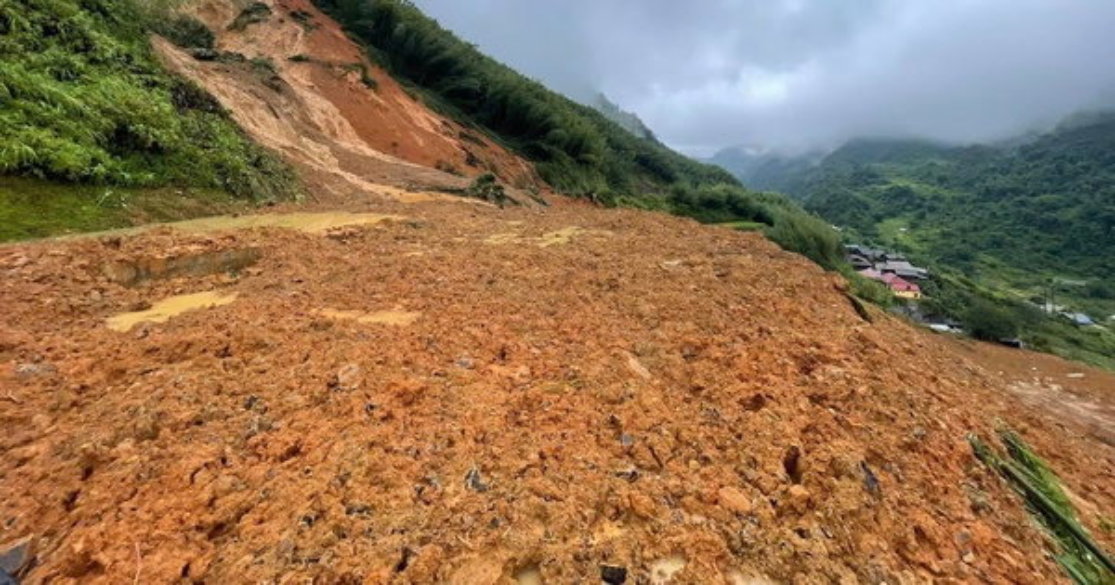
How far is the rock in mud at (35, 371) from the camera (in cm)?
347.9
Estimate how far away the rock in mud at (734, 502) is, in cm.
256.1
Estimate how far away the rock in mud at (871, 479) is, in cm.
270.9
